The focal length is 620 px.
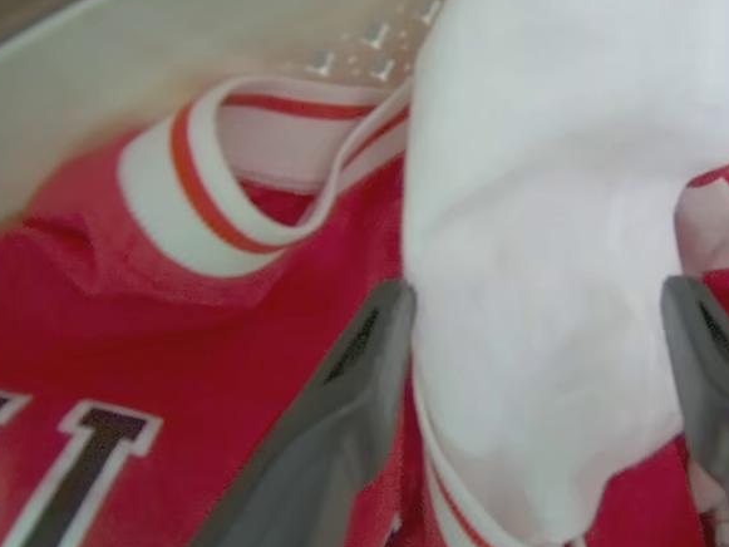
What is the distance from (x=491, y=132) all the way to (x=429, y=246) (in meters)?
0.025

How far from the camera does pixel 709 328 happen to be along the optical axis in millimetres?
84

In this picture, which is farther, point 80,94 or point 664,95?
point 80,94

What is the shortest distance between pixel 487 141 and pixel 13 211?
0.327 ft

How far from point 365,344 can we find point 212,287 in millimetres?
40

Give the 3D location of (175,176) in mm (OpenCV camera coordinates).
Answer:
(-33, -18, 120)

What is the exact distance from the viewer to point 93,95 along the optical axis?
13.1 cm

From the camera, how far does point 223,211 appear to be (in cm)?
12.0

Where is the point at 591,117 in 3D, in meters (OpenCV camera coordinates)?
(0.042, -0.029, 0.107)

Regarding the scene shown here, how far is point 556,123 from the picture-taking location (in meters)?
0.110

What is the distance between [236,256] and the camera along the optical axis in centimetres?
12.2

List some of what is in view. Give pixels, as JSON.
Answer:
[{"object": "red jersey", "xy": [136, 356]}]

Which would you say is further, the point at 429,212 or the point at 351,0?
the point at 351,0

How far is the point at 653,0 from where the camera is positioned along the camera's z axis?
0.101 m

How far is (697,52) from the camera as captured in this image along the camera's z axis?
101mm

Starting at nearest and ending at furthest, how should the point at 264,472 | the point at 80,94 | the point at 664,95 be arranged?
the point at 264,472, the point at 664,95, the point at 80,94

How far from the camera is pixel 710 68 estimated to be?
0.101 metres
